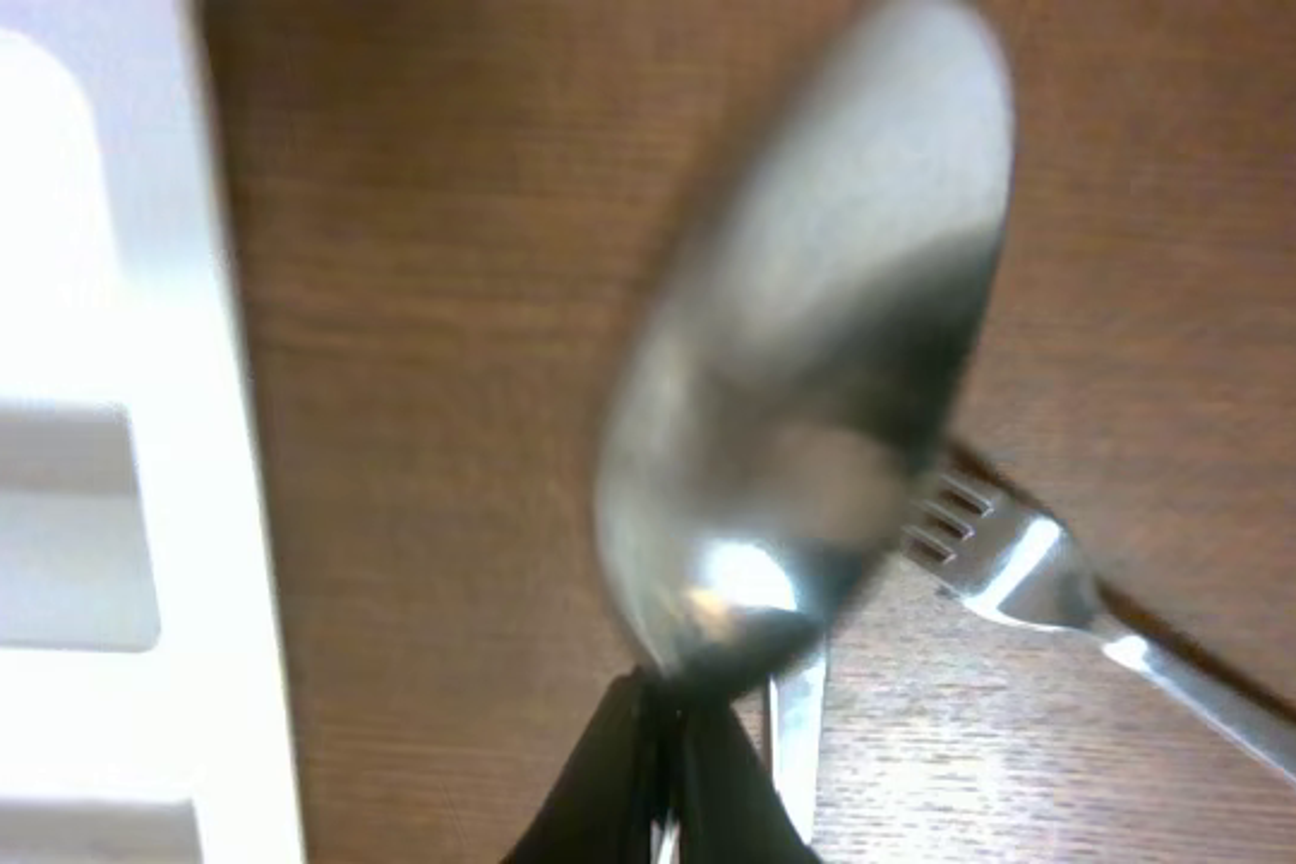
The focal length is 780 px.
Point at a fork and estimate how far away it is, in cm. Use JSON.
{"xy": [987, 538], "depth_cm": 17.9}
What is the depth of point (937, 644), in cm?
18.8
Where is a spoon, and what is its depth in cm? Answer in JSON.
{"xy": [901, 135], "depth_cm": 15.7}
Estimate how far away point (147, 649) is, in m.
0.141
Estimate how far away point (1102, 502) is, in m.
0.178
